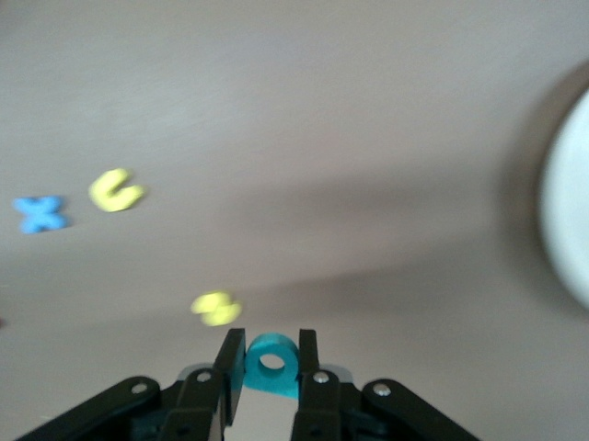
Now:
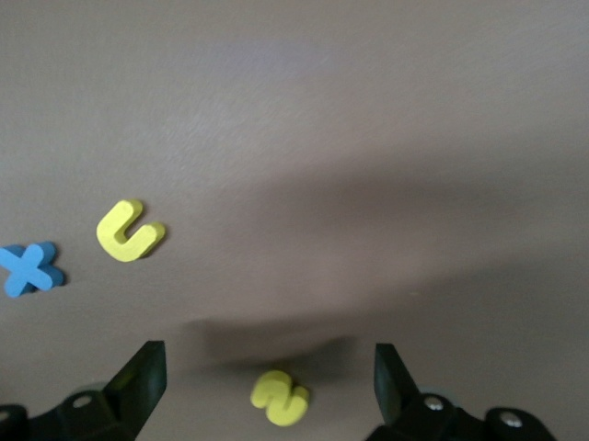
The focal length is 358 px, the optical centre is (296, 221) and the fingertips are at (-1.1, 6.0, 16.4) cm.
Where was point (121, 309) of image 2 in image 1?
[105, 245]
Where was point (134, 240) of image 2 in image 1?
[117, 198]
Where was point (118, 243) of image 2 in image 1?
[105, 199]
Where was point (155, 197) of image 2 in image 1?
[135, 169]
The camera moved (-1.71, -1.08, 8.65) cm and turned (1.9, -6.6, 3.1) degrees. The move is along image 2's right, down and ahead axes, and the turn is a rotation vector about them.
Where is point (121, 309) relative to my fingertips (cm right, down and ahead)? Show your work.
In image 1: (105, 245)
Lens distortion: small
Without the rotation = (105, 245) rotated by (-1.9, 6.6, -3.1) degrees = (156, 264)
Parallax in y = 264 - 309 = -45 px
Pixels from centre = 264 - 221 = 43 px
Depth = (focal length * move down - pixels from centre * move ahead) / parallax = (358 * (-1.08) - 43 * 8.65) / (-45) = (-386.64 - 371.95) / (-45) = -758.59 / (-45) = 16.9 cm
Right of the camera = (x - centre x) * depth / focal length = (121 - 296) * 16.9 / 358 = -8.3 cm
Down from the camera = (y - centre y) * depth / focal length = (309 - 221) * 16.9 / 358 = 4.2 cm
From the fingertips = (right, down, depth) - fingertips = (-8.3, 4.2, 16.9) - (-1.1, 6.0, 16.4) = (-7.2, -1.8, 0.5) cm
Between the fingers? no
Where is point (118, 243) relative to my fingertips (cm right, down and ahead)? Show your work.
In image 1: (105, 199)
Lens distortion: small
Without the rotation = (105, 199) rotated by (-1.9, 6.6, -3.1) degrees = (155, 220)
Parallax in x = 155 - 118 = 37 px
Pixels from centre = 155 - 296 = -141 px
Depth = (focal length * move right - pixels from centre * move ahead) / parallax = (358 * (-1.71) - (-141) * 8.65) / 37 = (-612.18 - (-1219.65)) / 37 = 607.47 / 37 = 16.4 cm
Right of the camera = (x - centre x) * depth / focal length = (118 - 296) * 16.4 / 358 = -8.2 cm
Down from the camera = (y - centre y) * depth / focal length = (243 - 221) * 16.4 / 358 = 1.0 cm
From the fingertips = (right, down, depth) - fingertips = (-8.2, 1.0, 16.4) - (-1.1, 6.0, 16.4) = (-7.1, -5.0, 0.0) cm
Between the fingers? no
